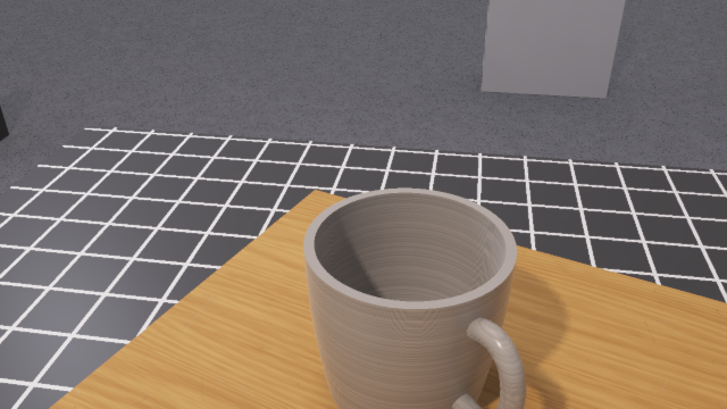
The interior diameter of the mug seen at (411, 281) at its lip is 8.4 centimeters.
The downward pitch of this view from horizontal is 31 deg.
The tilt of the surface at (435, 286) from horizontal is 83 deg.
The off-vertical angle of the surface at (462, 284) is 6 deg.
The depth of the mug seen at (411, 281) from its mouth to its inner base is 7.5 centimeters.
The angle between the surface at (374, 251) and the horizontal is 85 deg.
